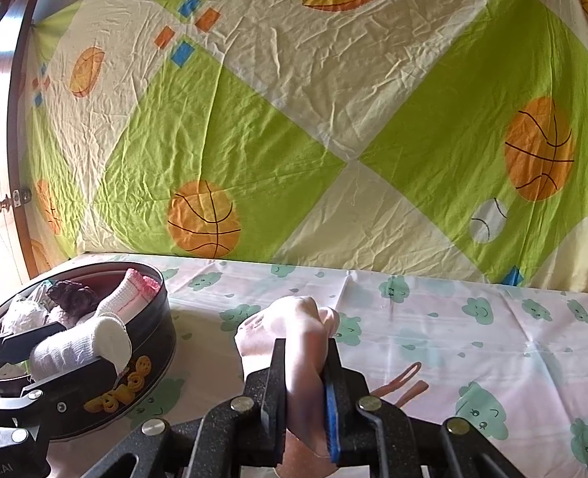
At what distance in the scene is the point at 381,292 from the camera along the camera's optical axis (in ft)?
1.24

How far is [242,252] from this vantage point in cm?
50.1

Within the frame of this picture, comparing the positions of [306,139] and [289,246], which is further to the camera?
[289,246]

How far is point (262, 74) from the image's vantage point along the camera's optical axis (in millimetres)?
371

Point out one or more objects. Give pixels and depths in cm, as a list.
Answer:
- sheet (510,363): 20.7 cm
- pale pink sock (298,325): 10.3 cm

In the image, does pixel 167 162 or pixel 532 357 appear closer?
pixel 532 357

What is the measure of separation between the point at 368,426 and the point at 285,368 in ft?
0.12

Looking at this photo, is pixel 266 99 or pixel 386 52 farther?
pixel 266 99

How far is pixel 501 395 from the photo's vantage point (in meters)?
0.17

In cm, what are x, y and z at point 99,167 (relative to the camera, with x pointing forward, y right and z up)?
(50.5, -41.6, 16.6)

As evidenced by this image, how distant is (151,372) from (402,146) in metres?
0.40

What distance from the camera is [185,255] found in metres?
0.53

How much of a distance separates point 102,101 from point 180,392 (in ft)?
1.89

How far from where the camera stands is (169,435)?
5.8 centimetres

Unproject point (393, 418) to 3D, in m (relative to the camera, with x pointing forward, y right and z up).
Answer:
(0.063, 0.027, -0.047)

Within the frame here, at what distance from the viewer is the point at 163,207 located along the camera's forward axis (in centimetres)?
48.9

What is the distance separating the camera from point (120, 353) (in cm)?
12.6

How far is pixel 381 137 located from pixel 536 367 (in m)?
0.34
